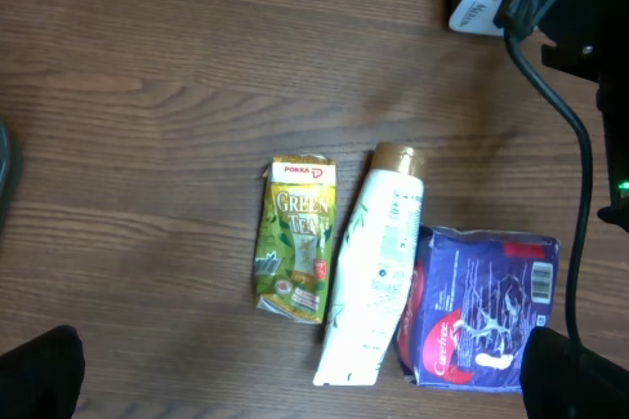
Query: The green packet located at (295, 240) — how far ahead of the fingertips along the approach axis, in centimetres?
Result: 22.1 centimetres
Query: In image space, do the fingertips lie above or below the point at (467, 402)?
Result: Above
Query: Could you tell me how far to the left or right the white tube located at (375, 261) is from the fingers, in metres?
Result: 0.068 metres to the right
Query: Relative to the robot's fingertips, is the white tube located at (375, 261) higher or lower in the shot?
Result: Higher
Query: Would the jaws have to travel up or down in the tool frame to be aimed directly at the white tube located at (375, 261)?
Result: Down
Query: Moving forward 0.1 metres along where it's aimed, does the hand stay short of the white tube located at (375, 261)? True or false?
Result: True
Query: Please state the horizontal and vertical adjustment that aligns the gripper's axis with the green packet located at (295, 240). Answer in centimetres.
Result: 0.1 centimetres to the right, 10.5 centimetres down
